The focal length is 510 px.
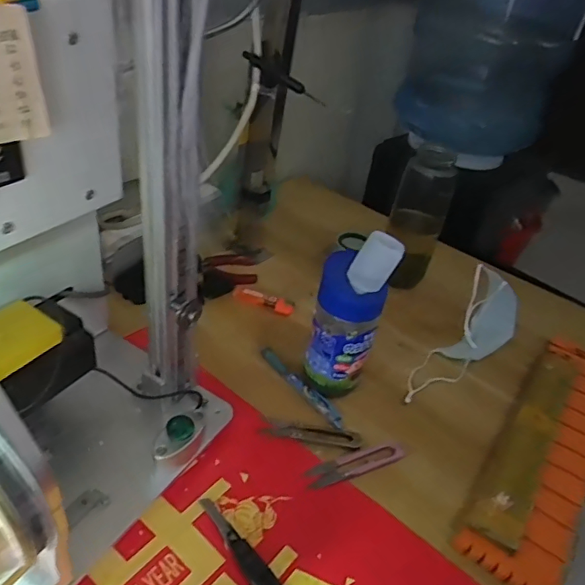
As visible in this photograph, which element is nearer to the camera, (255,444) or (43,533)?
(43,533)

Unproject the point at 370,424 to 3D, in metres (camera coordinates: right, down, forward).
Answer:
(0.080, 0.134, 0.521)

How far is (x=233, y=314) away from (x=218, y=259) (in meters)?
0.11

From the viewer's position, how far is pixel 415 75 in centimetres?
91.1

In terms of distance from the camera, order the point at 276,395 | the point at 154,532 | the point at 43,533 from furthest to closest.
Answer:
the point at 276,395
the point at 154,532
the point at 43,533

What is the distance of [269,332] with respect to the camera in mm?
606

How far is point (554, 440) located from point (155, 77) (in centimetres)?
49.1

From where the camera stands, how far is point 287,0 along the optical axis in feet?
1.79

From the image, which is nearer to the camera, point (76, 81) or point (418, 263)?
point (76, 81)

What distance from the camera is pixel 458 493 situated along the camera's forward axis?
1.551 feet

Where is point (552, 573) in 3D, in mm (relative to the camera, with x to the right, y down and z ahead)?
(212, 230, 419)

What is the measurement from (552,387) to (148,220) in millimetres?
472

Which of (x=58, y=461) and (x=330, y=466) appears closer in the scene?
(x=58, y=461)

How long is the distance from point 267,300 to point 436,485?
0.950 ft

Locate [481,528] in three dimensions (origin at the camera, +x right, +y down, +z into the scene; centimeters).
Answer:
(15.9, 19.9, 43.3)

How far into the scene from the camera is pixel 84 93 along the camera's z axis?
1.165ft

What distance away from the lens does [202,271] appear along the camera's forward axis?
68.1 cm

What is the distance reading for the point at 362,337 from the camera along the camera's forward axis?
1.629 feet

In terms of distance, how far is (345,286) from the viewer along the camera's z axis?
1.559 feet

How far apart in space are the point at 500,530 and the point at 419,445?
105 mm

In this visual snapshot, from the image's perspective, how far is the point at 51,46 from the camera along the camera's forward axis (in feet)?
1.08

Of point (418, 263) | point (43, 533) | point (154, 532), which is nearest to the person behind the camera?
point (43, 533)

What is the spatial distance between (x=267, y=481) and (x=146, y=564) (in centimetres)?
11.9
